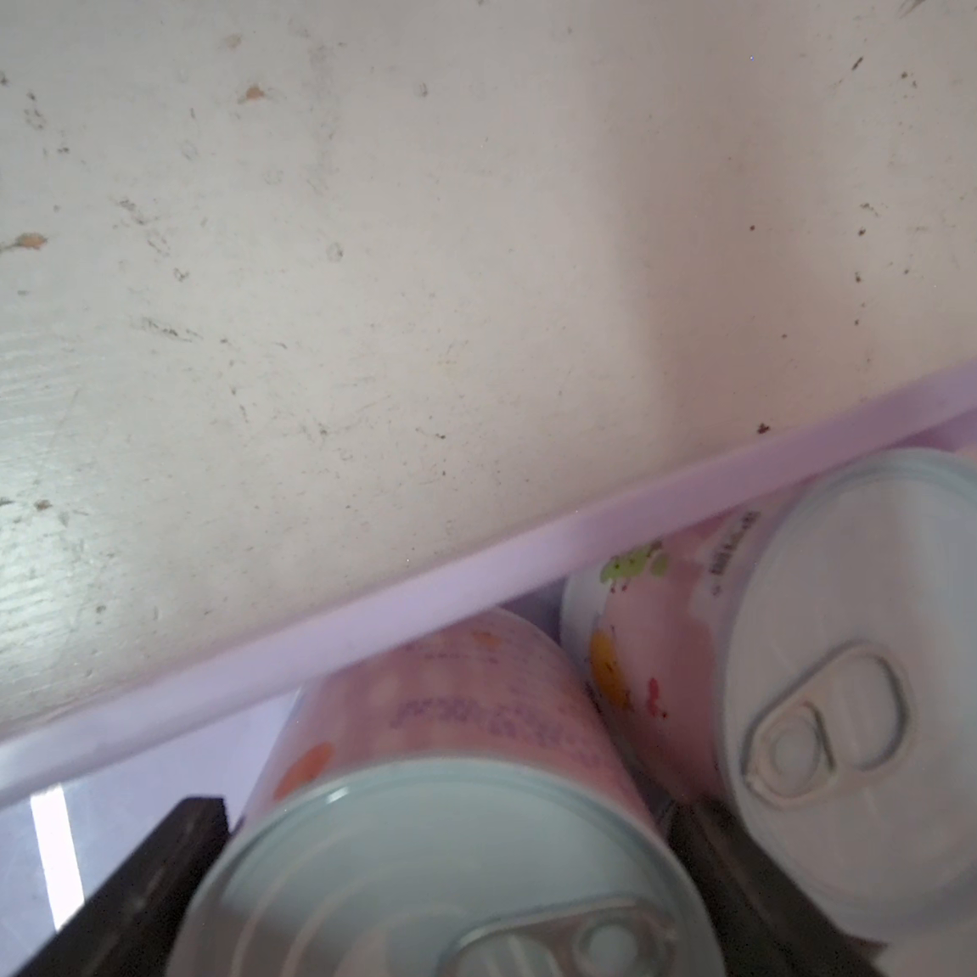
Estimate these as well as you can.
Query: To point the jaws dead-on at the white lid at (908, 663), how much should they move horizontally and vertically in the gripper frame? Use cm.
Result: It's 7.3 centimetres to the right and 2.5 centimetres up in the gripper's frame.
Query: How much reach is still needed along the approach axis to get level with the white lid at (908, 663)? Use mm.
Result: Around 11 millimetres forward.
